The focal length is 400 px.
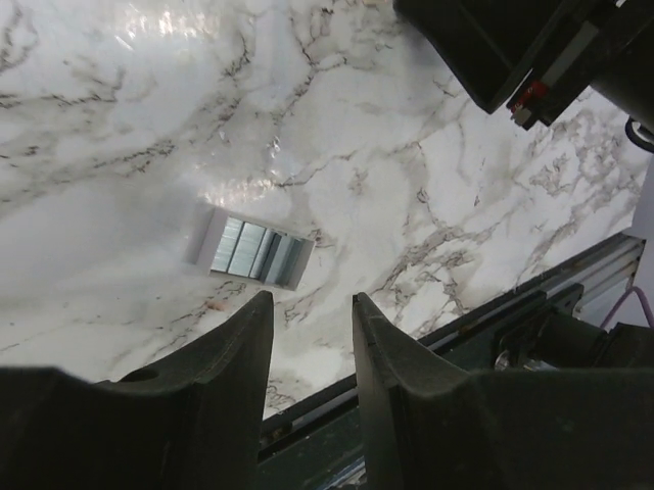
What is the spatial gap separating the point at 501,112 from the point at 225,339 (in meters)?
0.287

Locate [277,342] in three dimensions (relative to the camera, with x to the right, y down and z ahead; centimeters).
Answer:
(-3.1, 5.5, 23.8)

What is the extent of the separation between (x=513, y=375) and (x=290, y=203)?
0.610 feet

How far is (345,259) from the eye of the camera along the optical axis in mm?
251

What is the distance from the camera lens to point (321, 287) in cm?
24.5

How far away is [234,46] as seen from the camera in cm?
16.9

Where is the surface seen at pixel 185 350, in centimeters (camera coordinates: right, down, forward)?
(-3.3, 2.3, 9.0)

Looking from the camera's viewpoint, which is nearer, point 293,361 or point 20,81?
point 20,81

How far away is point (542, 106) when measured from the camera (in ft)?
0.554

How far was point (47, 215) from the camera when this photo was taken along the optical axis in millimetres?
148

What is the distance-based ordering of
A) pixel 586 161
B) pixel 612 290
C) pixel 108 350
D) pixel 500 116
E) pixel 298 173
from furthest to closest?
pixel 612 290 > pixel 586 161 > pixel 500 116 > pixel 298 173 > pixel 108 350

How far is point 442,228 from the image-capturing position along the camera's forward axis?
0.995ft

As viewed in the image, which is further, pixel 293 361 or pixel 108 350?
pixel 293 361

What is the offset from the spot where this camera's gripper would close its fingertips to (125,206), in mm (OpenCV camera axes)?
(-78, -36, 14)

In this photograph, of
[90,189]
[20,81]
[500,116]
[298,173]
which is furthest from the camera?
[500,116]

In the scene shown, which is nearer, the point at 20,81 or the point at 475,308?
the point at 20,81

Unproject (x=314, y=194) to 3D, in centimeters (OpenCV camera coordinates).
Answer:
(-0.9, -3.0, 22.0)

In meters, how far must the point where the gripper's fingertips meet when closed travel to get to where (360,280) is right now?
0.119

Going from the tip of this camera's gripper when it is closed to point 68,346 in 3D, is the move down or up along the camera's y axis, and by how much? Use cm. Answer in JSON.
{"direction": "down", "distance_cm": 2.2}

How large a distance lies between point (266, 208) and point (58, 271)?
0.306ft

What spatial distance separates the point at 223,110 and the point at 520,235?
31.6cm

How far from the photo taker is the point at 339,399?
29.4 cm

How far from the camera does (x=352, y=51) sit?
0.674 feet

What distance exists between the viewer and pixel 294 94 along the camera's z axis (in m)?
0.194

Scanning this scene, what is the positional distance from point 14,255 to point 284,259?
111 mm

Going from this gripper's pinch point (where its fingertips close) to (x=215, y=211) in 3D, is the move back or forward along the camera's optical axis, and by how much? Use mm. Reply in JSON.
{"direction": "forward", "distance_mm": 39}

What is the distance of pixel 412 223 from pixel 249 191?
0.420 feet
